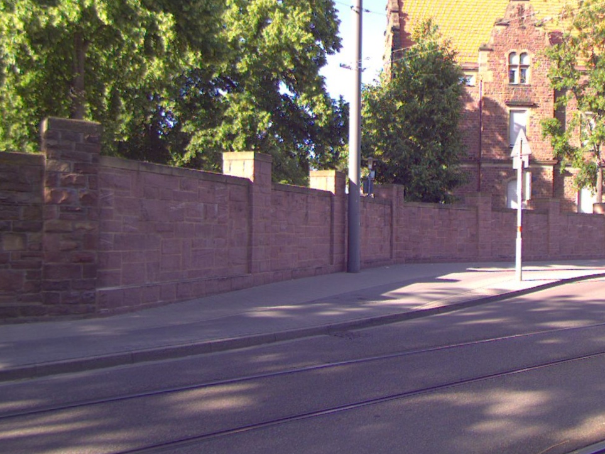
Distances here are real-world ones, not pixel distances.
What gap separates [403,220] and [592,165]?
22.4 m

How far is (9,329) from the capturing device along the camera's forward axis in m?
8.32

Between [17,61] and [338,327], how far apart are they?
36.9 feet

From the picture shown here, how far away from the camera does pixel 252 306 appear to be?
10154 millimetres

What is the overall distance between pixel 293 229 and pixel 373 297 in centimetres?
400

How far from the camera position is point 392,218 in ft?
69.4

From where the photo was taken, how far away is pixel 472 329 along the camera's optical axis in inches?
353

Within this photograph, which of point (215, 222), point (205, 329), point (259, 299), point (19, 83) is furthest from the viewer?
point (19, 83)

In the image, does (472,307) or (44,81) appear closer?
(472,307)

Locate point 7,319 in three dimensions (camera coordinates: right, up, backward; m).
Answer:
(-4.00, -1.21, -8.89)

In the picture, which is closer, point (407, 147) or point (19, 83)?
point (19, 83)

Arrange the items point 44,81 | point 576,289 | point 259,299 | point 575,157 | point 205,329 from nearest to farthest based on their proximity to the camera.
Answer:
point 205,329, point 259,299, point 576,289, point 44,81, point 575,157

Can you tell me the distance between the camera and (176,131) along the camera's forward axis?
118 feet

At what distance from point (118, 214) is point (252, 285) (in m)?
3.52

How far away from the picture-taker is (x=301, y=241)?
1526 cm

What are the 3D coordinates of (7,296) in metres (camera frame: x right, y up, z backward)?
(-4.04, -0.92, -8.98)

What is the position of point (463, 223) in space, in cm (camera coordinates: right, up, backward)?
(628, 13, -2350)

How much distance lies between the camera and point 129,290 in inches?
392

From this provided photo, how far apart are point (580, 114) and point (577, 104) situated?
1081 mm

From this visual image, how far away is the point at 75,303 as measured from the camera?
928cm

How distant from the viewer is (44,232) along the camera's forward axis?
29.9 feet

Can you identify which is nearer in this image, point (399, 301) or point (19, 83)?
point (399, 301)

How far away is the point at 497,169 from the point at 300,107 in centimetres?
1504
